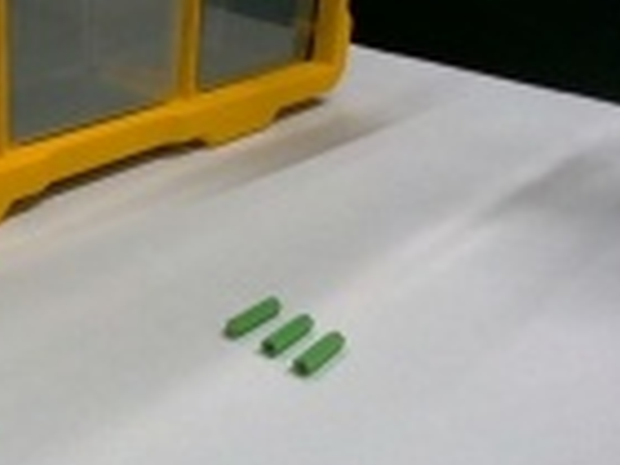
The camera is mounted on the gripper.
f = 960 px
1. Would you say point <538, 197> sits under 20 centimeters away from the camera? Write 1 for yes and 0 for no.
0
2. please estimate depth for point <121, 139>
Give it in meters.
That's 0.434 meters.
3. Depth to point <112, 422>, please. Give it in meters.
Looks like 0.274 meters.
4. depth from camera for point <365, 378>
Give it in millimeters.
It's 314 millimeters away.
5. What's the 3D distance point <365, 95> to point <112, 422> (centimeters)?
Around 36.8 centimeters.
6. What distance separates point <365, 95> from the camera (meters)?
It's about 0.603 meters away.
